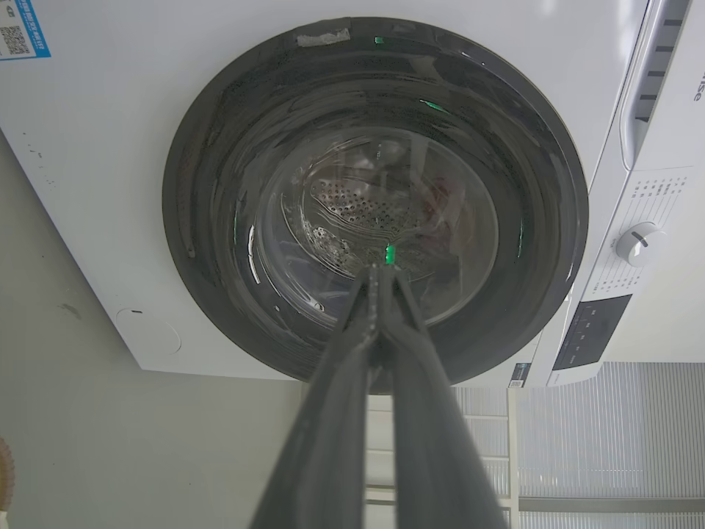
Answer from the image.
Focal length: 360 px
What distance separates point 159,215 from the camera? Answer: About 0.504 meters.
Report the depth value at point 210,234. Answer: About 0.464 meters.
Need the closer of point 280,150 and point 103,453 to the camera. Answer: Point 280,150.
i need the depth for point 41,258 Answer: About 0.551 meters.
Where along the depth axis is point 513,153, counting from the camera? Answer: About 0.356 meters.
Work out how far point 225,416 is from the camera's viewpoint. Answer: About 1.077 meters.
Any idea how far point 225,416 is from point 210,234? Answer: About 0.796 meters.
